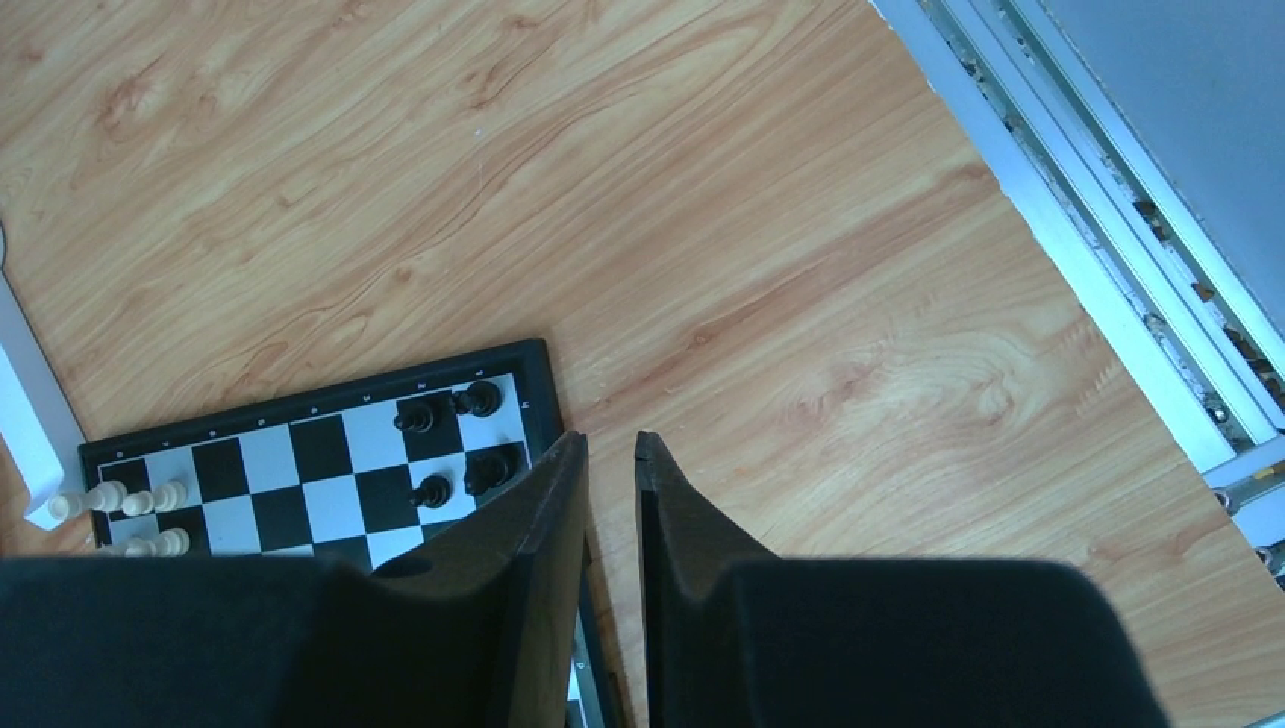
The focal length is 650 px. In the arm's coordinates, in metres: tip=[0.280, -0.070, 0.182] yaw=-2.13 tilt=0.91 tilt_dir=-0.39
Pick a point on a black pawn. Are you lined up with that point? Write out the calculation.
Black pawn: pixel (479, 398)
Where the gripper would land if lowered vertically: (697, 408)
Gap right in the image ≈ -0.099 m
Gap up in the image ≈ 0.005 m
Image right, in the arm's axes = (cos(yaw), sin(yaw)) = (cos(-2.13), sin(-2.13)) = (-0.531, -0.848)
Image up, in the arm's axes = (-sin(yaw), cos(yaw)) = (0.848, -0.531)
Move = gap right * image right + gap up * image up = -0.099 * (-0.531, -0.848) + 0.005 * (0.848, -0.531) = (0.057, 0.081) m
New position = tip + move = (0.280, -0.070) + (0.057, 0.081) = (0.337, 0.011) m
Distance to move = sqrt(0.057^2 + 0.081^2) = 0.099 m
Lined up (within 0.02 m)? 0.099 >= 0.02, so no
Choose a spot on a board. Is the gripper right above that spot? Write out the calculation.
Board: pixel (296, 469)
Where the gripper would land if lowered vertically: (697, 408)
Gap right in the image ≈ -0.209 m
Gap up in the image ≈ -0.034 m
Image right, in the arm's axes = (cos(yaw), sin(yaw)) = (cos(-2.13), sin(-2.13)) = (-0.531, -0.848)
Image up, in the arm's axes = (-sin(yaw), cos(yaw)) = (0.848, -0.531)
Move = gap right * image right + gap up * image up = -0.209 * (-0.531, -0.848) + (-0.034) * (0.848, -0.531) = (0.082, 0.195) m
New position = tip + move = (0.280, -0.070) + (0.082, 0.195) = (0.362, 0.125) m
Distance to move = sqrt(0.082^2 + 0.195^2) = 0.212 m
Lined up (within 0.02 m)? 0.212 >= 0.02, so no
